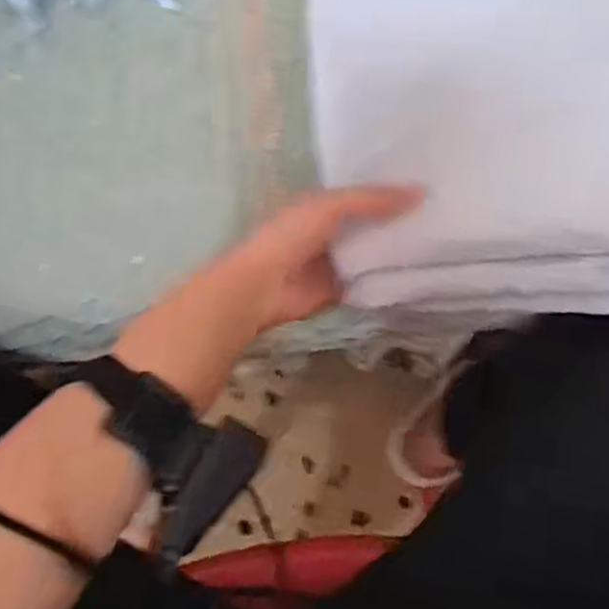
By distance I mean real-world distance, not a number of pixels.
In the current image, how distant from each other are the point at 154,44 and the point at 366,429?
0.547 meters

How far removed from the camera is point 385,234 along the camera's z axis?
1.489 feet

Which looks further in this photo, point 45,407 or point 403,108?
point 403,108

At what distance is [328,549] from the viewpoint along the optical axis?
24.07 inches

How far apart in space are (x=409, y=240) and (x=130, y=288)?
8.02 inches

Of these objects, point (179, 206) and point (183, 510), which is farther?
point (179, 206)

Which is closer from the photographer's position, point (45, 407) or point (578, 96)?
point (45, 407)

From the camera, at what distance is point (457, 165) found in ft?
1.517

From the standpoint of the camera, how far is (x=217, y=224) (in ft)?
1.654

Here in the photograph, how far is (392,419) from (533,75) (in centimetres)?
53.3

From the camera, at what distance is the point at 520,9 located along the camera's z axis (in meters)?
0.447

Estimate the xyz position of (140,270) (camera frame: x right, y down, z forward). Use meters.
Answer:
(-0.118, -0.027, 0.518)

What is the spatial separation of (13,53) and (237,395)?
1.627ft

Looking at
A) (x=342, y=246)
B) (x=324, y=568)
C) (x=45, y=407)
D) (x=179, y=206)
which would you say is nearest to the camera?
(x=45, y=407)

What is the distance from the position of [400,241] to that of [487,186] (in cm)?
6.8

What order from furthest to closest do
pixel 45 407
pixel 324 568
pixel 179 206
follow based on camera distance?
pixel 324 568 → pixel 179 206 → pixel 45 407

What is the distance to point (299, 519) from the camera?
90.0 centimetres

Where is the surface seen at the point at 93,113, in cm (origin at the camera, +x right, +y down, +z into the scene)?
(-16.2, -14.8, 53.0)

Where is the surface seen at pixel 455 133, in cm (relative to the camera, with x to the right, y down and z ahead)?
(10.0, -11.4, 46.2)

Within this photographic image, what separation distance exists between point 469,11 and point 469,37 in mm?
17

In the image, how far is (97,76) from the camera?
53.0 cm

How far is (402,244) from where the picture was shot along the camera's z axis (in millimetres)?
455

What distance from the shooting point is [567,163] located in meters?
0.452
